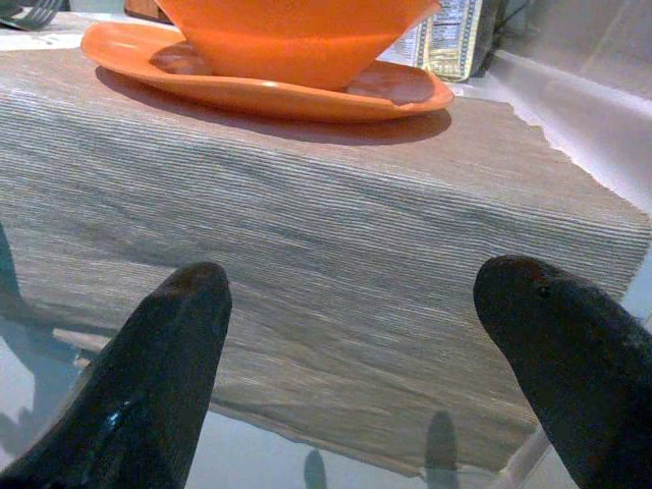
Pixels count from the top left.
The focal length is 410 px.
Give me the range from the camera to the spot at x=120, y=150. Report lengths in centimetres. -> roughly 17.0 centimetres
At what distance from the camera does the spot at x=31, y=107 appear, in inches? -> roughly 6.9 inches
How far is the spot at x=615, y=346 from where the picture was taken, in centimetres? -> roughly 6.2 centimetres
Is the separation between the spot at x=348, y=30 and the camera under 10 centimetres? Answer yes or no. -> no
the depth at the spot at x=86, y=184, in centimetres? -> roughly 18.3 centimetres
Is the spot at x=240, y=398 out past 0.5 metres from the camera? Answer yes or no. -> no
